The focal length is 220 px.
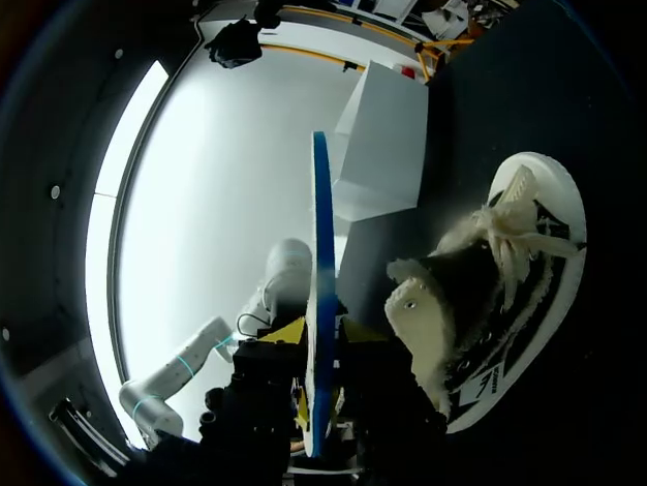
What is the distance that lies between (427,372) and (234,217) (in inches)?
62.75

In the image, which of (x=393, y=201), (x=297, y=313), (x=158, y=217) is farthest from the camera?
(x=158, y=217)

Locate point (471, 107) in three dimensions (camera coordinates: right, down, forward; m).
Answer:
(0.214, -0.197, 0.215)

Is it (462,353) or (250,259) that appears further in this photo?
(250,259)

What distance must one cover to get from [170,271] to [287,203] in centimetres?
111.1

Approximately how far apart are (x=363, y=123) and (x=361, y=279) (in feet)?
1.14

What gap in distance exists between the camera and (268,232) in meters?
1.54

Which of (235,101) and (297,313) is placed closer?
(297,313)

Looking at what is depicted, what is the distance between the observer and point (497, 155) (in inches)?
6.76

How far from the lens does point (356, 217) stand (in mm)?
605

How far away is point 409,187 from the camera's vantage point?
0.34 metres

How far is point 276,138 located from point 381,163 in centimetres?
140.8

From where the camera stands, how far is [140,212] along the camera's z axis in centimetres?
137.2

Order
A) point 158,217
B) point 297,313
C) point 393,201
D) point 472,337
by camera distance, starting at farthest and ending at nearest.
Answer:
point 158,217 > point 393,201 > point 297,313 > point 472,337

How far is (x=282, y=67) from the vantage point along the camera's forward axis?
1.42 meters

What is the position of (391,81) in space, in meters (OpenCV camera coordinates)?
(0.133, -0.319, 0.328)

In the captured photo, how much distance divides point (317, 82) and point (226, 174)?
1065 millimetres

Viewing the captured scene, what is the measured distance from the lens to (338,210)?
575 mm

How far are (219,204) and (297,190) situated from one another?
0.59 m

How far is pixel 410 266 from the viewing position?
0.310ft

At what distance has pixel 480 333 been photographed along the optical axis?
3.15 inches

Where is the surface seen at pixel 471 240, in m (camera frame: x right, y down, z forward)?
(0.090, -0.002, 0.110)

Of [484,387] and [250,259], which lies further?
[250,259]
